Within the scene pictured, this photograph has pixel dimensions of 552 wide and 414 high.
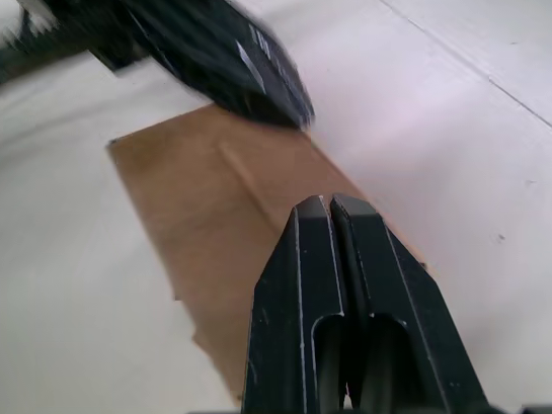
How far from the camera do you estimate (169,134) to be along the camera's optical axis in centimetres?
14.0

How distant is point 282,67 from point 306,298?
0.09 m

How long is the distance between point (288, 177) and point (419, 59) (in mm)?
195

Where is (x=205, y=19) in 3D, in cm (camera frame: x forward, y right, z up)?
(12.1, -2.2, 5.8)

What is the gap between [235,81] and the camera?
4.77 inches

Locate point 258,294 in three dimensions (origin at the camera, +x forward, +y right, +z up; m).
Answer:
(0.067, -0.003, -0.015)

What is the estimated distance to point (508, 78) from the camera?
0.26 meters

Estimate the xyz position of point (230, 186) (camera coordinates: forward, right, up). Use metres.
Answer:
(0.130, -0.014, 0.006)

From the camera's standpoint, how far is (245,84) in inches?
4.76

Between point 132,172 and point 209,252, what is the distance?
42mm

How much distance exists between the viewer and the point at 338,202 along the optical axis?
0.09m

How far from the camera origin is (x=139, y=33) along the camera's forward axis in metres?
0.12

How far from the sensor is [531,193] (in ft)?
0.66

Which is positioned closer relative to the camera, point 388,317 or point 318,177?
point 388,317

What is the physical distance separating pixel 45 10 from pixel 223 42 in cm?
5.9

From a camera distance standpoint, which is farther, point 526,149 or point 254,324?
point 526,149

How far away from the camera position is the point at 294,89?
0.13 meters

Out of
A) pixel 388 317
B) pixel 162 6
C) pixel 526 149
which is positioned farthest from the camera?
pixel 526 149

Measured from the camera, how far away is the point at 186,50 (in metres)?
0.12

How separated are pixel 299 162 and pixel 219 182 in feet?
0.09

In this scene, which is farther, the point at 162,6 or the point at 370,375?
the point at 162,6

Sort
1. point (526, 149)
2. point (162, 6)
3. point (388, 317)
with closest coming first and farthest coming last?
point (388, 317) → point (162, 6) → point (526, 149)

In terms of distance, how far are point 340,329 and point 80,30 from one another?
12.2cm
